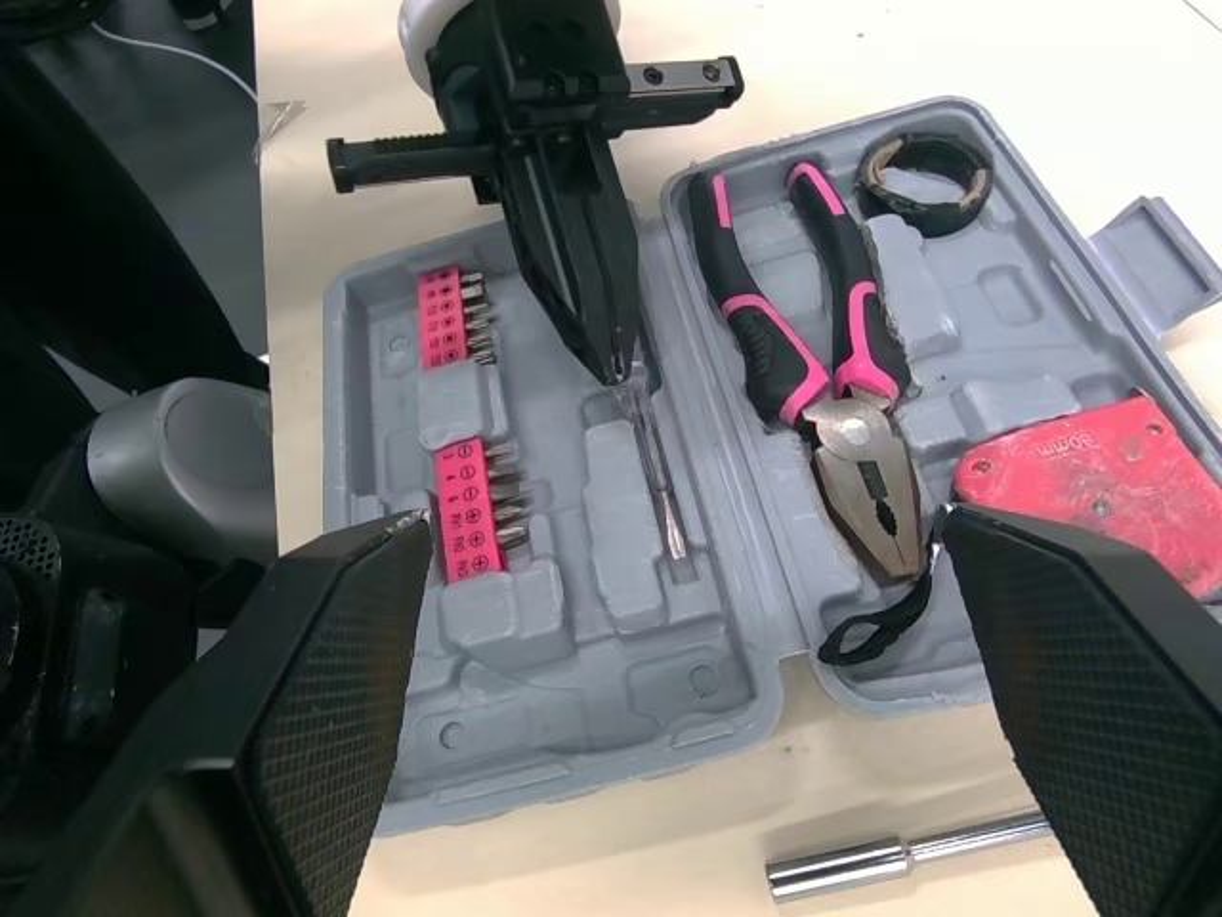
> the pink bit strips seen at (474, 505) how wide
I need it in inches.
0.6 inches.
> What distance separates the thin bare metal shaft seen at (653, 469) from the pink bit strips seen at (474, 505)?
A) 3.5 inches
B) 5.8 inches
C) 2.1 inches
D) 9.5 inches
C)
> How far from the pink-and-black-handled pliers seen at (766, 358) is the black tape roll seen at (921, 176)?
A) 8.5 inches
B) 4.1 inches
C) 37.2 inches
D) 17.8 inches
B)
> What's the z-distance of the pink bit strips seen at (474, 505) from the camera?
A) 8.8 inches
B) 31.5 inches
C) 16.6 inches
A)
